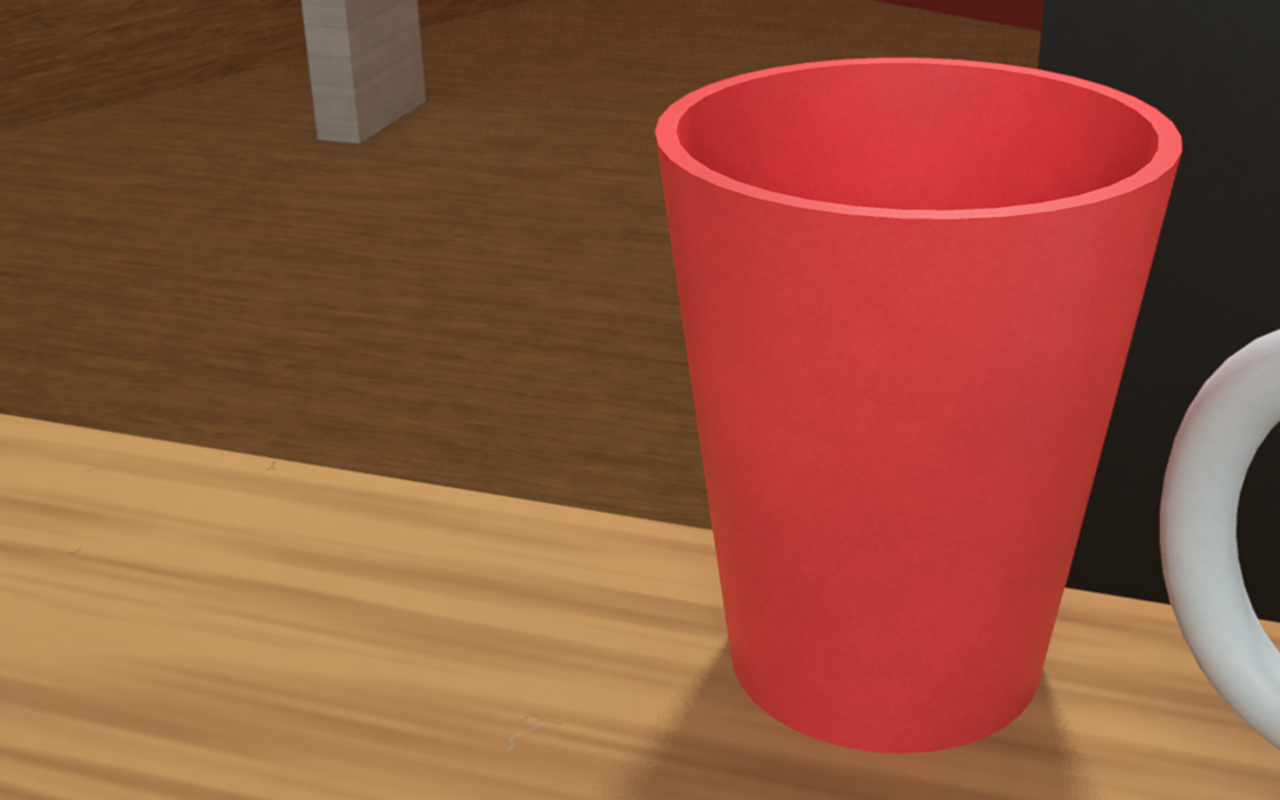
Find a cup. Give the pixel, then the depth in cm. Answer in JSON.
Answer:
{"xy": [905, 370], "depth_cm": 21.2}

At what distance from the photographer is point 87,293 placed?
257.4 centimetres

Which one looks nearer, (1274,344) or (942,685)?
(1274,344)

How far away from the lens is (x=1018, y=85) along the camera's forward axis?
256 millimetres

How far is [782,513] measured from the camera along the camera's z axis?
0.765 ft

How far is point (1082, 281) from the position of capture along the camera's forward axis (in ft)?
0.687

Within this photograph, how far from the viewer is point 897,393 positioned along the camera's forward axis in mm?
214

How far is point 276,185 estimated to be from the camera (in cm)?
301.2

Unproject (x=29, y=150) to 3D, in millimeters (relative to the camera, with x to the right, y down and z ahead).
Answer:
(-1217, -497, 3233)

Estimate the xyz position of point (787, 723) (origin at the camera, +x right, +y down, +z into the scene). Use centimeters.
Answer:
(2.3, 5.1, 25.7)

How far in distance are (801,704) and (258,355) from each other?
218.2 centimetres

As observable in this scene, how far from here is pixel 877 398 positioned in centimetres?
21.5

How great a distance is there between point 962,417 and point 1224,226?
4.204 ft

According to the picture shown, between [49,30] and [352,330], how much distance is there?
54.56 inches

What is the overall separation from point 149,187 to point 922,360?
2989 millimetres

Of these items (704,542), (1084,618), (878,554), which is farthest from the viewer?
(704,542)

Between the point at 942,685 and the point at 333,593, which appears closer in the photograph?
the point at 942,685

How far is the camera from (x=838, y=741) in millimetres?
252
